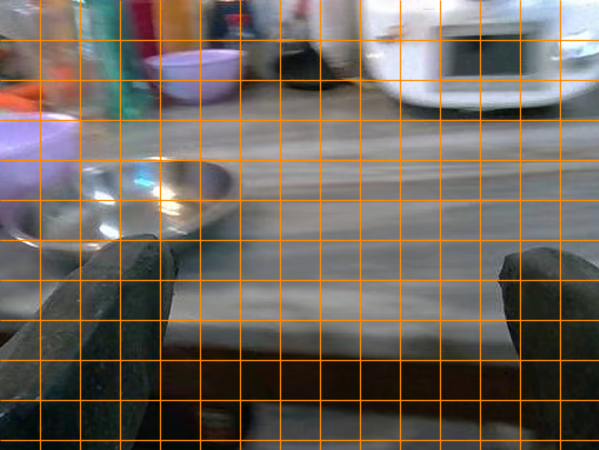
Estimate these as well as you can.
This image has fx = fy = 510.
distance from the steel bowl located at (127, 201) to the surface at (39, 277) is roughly 9.1 cm
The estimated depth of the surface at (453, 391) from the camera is 25.4 cm.
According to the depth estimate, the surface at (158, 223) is 36.6 cm from the camera.
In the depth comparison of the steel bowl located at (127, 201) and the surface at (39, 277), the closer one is the surface at (39, 277).
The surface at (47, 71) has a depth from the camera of 58.9 cm.
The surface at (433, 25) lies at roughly 58.3 cm from the camera.
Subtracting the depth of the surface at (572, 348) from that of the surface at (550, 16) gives 47.6 cm.
